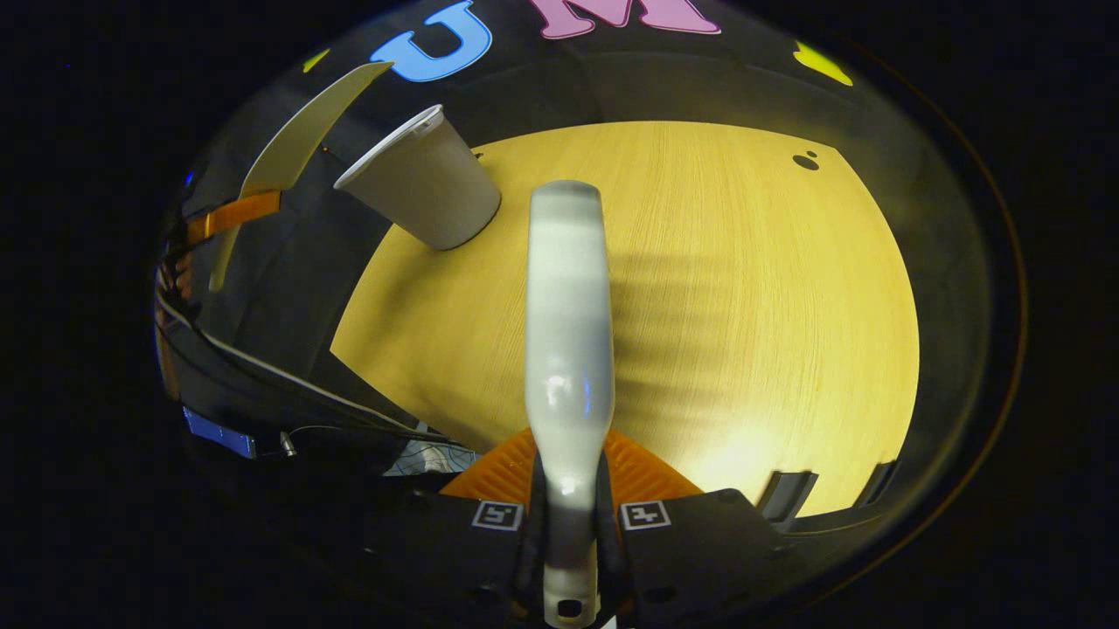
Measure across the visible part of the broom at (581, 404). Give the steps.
Physical size ≈ 3.5 cm
Endpoints: (524, 404), (614, 404)
Size in pixels = 614 - 524 = 90 px
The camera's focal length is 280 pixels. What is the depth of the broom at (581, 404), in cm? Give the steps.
Depth = focal length * physical size / size in pixels = 280 * 3.5 / 90 = 10.9 cm
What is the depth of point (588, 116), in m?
0.496
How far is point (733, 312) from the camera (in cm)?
26.0
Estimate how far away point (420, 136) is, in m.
0.271
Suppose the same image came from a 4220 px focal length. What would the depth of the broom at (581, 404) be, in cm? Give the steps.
Depth = focal length * physical size / size in pixels = 4220 * 3.5 / 90 = 164.1 cm
